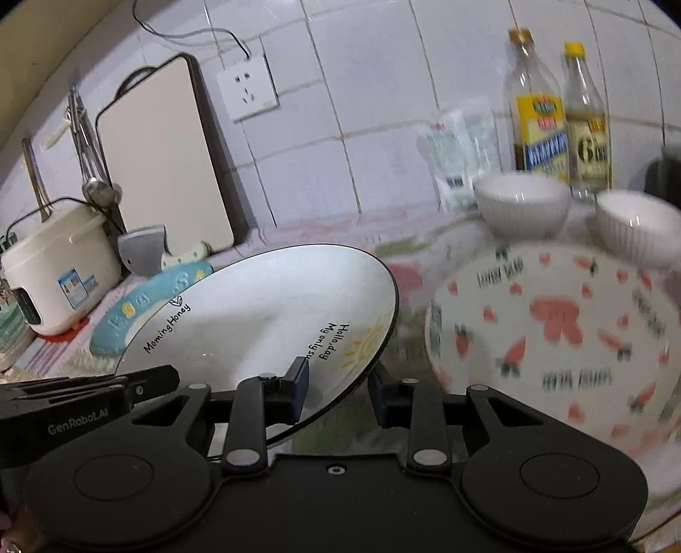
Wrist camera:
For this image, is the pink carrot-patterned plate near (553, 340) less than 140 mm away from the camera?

No

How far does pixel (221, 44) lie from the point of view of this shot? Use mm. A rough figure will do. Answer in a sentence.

The z-distance from the camera to pixel (221, 44) is 361 mm.

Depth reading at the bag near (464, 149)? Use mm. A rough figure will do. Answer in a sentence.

Along the camera's viewing axis, the bag near (464, 149) is 374 mm out.

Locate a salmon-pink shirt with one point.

The camera can't see the salmon-pink shirt from here.

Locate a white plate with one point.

(264, 315)

